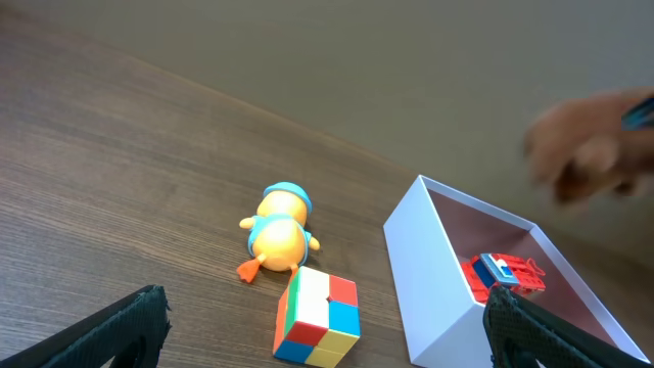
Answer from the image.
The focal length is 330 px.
> Estimate how far from the lens pixel (396,142) is. Reply in plain English.
Approximately 63.5 cm.
> How far does the cube at (319,317) lie from the point of view of this shot? Reply in plain English.
Estimated at 23.0 cm.
> What's the depth to pixel (364,162)? Reply in plain English.
Approximately 59.5 cm.
